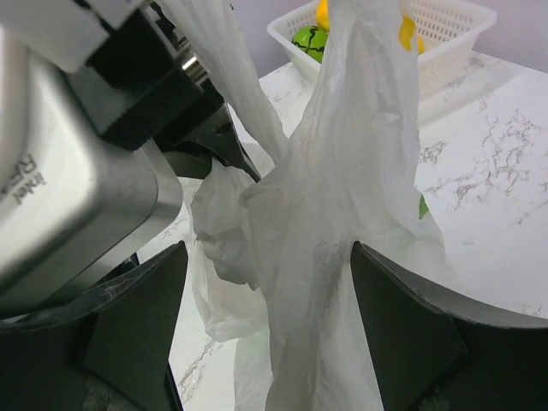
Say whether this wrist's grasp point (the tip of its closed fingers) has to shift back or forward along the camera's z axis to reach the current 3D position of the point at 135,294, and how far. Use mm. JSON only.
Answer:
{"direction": "back", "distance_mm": 55}

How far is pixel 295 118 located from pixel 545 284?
1.481 ft

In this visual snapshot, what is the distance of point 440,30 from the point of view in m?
0.59

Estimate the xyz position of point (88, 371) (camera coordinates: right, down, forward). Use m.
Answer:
(-0.039, 0.035, 0.070)

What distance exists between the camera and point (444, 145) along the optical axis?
494mm

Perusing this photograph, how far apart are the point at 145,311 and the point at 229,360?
31.4 centimetres

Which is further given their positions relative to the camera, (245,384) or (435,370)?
(245,384)

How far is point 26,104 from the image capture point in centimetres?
4.4

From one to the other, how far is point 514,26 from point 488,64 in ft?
0.21

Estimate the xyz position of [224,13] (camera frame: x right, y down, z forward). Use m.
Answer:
(-0.013, -0.054, 0.092)

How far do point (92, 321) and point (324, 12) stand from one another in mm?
727

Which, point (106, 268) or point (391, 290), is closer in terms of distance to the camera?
point (106, 268)

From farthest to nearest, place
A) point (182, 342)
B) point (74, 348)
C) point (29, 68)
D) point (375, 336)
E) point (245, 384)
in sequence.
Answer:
point (182, 342), point (245, 384), point (375, 336), point (74, 348), point (29, 68)

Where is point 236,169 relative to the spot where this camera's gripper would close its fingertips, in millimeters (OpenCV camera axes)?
(-16, -40, 22)

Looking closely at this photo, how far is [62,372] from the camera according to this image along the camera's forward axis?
0.06 meters

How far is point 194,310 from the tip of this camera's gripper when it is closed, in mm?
322

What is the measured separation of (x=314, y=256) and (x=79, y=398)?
0.10 m

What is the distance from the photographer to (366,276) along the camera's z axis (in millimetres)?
127

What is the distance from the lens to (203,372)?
0.38 metres

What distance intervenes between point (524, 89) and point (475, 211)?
0.868ft

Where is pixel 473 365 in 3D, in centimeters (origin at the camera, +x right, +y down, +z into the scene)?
(3.6, 2.9, 6.0)

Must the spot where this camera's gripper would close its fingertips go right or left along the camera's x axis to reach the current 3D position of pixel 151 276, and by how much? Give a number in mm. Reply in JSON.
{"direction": "left", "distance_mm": 37}

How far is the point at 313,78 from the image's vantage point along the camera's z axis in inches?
24.94

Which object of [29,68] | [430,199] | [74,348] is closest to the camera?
[29,68]

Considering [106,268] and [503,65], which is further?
[503,65]

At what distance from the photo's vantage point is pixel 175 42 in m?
0.10

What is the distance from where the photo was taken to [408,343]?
8.8 cm
